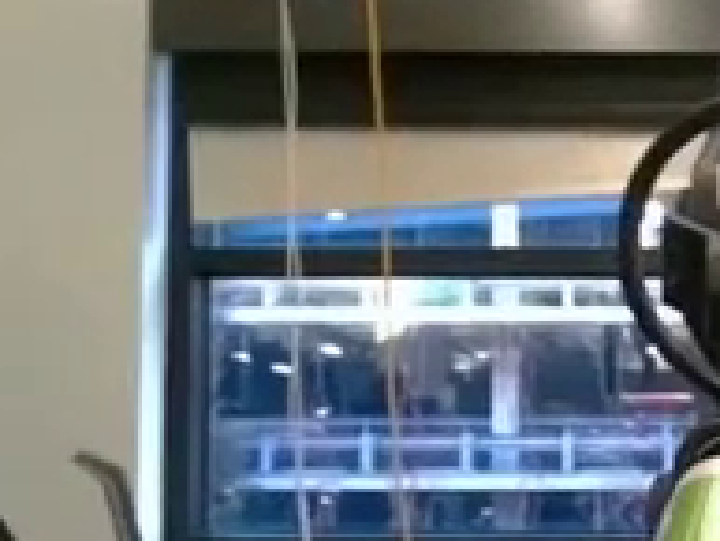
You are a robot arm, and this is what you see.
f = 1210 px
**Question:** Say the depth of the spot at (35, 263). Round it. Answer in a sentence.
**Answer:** The distance between the lens and the spot at (35, 263) is 3.42 meters.

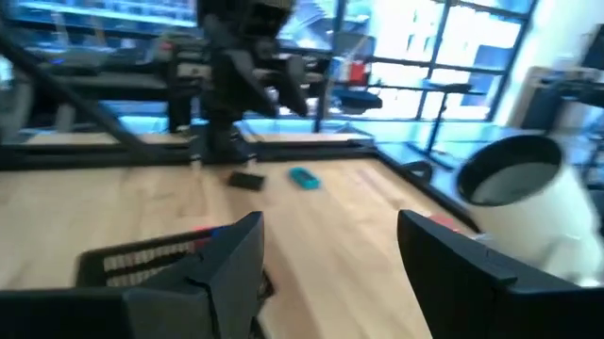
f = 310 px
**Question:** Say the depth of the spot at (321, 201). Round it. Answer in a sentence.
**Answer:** The distance between the lens and the spot at (321, 201) is 0.52 meters.

